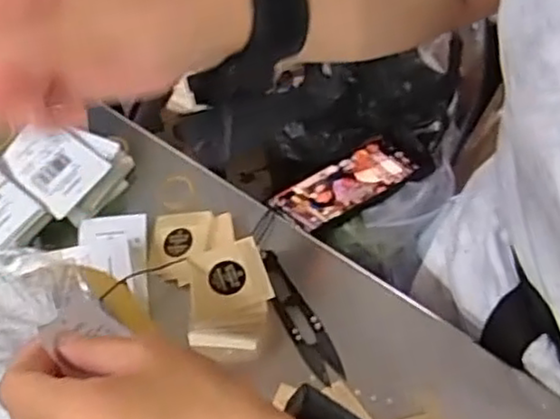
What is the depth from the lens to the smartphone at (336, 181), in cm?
66.6
